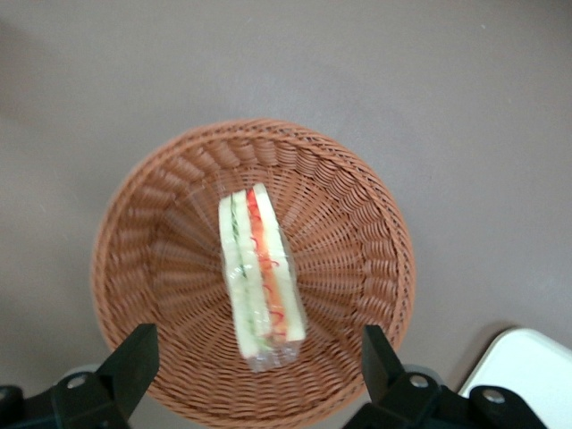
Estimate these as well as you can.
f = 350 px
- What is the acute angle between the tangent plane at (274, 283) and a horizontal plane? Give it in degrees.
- 38°.
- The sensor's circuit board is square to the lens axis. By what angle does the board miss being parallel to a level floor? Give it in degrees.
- 5°.
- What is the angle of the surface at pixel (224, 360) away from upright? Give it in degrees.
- 89°.
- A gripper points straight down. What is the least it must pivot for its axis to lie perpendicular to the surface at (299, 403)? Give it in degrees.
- 53°.
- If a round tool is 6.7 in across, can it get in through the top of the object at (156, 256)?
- Yes.
